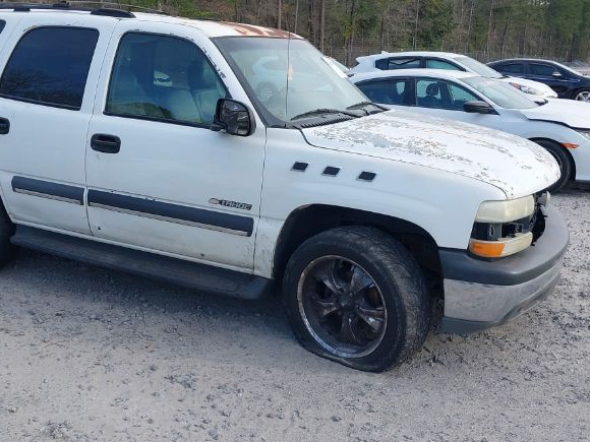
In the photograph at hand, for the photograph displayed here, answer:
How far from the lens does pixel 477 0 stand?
237ft

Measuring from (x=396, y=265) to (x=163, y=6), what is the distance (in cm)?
3290

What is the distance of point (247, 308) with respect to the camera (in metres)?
4.81

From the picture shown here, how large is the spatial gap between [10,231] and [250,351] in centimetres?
219

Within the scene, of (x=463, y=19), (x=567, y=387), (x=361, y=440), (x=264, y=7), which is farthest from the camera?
(x=463, y=19)

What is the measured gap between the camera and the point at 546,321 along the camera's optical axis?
4785 millimetres

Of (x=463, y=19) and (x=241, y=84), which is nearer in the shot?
(x=241, y=84)

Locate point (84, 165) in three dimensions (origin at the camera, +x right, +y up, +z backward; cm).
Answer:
(-141, 37, -439)

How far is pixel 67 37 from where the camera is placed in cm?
458

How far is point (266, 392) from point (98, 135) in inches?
78.0

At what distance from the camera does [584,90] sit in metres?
21.8

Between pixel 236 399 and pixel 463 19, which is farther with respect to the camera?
pixel 463 19

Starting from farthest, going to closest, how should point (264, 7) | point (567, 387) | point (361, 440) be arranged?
point (264, 7) → point (567, 387) → point (361, 440)

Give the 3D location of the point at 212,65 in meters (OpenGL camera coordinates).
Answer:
(-0.51, 0.97, -4.10)

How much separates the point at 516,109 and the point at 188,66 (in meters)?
6.28

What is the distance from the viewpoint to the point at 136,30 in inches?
171

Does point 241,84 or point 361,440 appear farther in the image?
point 241,84

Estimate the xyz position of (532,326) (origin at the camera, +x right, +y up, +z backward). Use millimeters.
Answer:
(1590, -708, -4694)

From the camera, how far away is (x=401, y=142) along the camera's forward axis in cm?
394

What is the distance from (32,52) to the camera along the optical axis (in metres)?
4.69

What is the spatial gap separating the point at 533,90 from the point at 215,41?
544 inches

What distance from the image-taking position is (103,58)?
4.40 meters

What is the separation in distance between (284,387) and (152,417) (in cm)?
75
